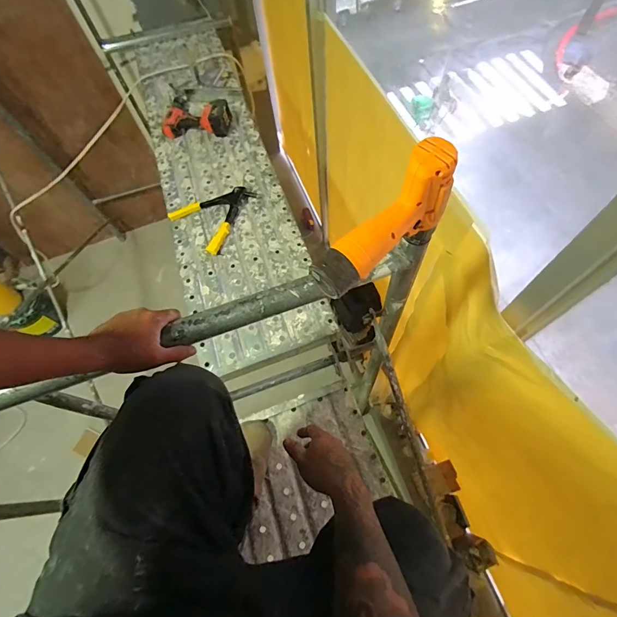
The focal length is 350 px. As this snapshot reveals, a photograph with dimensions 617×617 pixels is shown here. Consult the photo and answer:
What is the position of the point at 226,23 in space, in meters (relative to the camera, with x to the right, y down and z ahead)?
(-0.380, -1.326, 1.616)

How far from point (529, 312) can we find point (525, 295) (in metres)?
0.036

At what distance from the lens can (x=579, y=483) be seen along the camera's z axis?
672mm

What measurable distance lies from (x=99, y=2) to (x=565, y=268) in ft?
6.871

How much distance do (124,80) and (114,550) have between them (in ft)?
6.770

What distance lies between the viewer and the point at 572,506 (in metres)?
0.724

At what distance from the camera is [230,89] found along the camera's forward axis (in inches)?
54.70

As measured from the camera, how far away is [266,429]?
0.817 meters

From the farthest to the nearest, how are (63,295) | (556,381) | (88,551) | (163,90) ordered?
1. (63,295)
2. (163,90)
3. (556,381)
4. (88,551)

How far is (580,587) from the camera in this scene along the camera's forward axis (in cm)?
82.5

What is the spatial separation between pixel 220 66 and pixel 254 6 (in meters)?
0.661

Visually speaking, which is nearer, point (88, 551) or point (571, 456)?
point (88, 551)

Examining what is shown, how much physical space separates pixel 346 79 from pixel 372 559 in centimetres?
124.6

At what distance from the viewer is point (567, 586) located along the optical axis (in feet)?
2.875

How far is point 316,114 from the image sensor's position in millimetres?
1434

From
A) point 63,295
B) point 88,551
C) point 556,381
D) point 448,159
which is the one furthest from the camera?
point 63,295

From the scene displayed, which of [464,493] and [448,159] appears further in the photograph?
[464,493]

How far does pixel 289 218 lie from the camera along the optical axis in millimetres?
1088

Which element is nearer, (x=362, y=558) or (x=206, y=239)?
(x=362, y=558)

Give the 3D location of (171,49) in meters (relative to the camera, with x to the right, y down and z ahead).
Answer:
(-0.583, -1.111, 1.498)

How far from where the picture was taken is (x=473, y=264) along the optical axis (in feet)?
2.511

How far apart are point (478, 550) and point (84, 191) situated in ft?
9.084

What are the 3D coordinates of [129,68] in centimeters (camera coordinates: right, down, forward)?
(-89.4, -120.5, 176.3)
